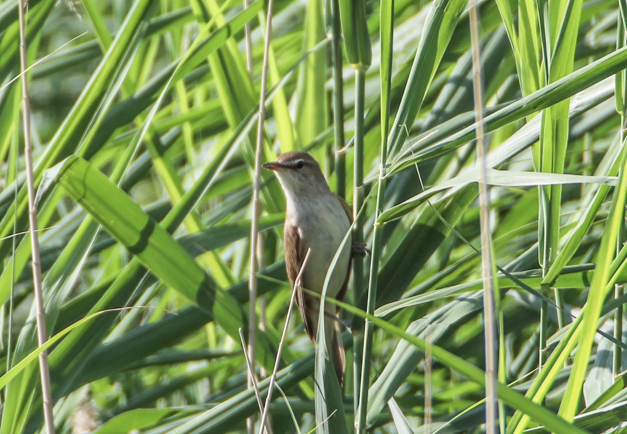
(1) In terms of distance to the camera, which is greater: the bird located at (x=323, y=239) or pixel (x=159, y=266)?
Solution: the bird located at (x=323, y=239)
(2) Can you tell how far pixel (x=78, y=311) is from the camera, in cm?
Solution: about 62.5 cm
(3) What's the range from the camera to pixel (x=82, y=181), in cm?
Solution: about 57.3 cm
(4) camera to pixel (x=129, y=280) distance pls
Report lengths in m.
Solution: about 0.599 m
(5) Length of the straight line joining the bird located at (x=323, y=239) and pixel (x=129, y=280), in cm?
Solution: about 23.9 cm
